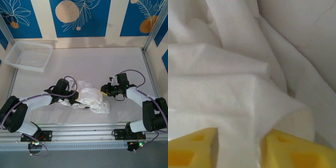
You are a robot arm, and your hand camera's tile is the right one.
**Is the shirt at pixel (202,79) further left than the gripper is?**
Yes

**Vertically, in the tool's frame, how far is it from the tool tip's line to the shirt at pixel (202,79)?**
Up by 1.4 centimeters

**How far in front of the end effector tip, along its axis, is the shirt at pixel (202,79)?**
2.8 centimeters

